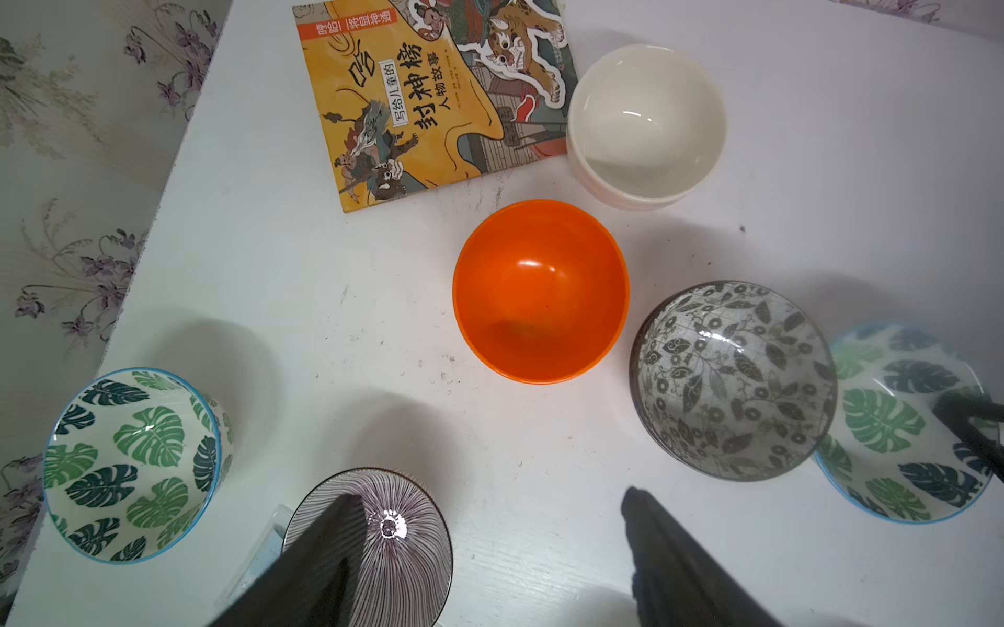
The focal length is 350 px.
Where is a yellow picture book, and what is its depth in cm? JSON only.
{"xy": [444, 83], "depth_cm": 31.5}
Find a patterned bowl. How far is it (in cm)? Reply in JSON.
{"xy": [733, 382], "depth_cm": 26.2}
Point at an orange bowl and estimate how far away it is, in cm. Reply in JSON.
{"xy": [542, 286], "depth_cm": 27.8}
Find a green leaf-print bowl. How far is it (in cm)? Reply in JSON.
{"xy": [141, 442], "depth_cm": 28.1}
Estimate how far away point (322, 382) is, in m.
0.299
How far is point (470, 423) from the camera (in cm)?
29.3
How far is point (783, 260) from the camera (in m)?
0.303
